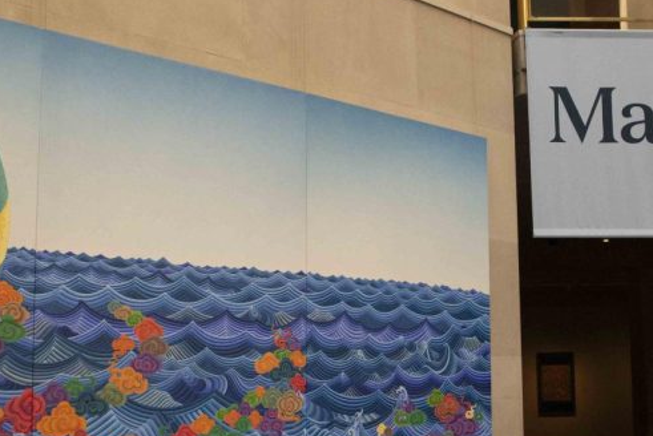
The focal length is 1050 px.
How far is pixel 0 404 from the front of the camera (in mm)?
5156

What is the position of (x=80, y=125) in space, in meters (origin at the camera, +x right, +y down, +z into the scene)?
(-1.31, -0.49, 5.64)

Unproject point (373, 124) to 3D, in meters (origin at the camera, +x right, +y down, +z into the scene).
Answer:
(0.32, -0.64, 7.25)

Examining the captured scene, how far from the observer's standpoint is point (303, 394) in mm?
6527

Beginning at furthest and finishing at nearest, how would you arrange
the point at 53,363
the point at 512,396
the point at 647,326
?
the point at 647,326
the point at 512,396
the point at 53,363

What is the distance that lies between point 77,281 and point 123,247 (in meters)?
0.33

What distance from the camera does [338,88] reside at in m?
7.08

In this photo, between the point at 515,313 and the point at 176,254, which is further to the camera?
the point at 515,313

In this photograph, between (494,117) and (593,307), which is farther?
(593,307)

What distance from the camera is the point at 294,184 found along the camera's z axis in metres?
6.66

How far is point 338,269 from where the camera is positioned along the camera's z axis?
270 inches

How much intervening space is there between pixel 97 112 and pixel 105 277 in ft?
2.93

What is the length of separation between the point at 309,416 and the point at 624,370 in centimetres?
1232

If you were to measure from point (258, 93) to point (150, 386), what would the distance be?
194 centimetres

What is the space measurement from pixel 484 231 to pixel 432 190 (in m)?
0.63

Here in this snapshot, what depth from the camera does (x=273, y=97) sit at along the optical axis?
6.62m

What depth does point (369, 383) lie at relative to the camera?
6941mm

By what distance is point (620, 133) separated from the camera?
8724mm

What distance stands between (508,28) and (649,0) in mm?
1387

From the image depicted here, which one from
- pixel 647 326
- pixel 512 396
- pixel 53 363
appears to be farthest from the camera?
pixel 647 326

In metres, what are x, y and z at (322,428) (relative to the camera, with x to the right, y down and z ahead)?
(-0.02, 1.33, 6.61)

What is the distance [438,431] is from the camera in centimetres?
737
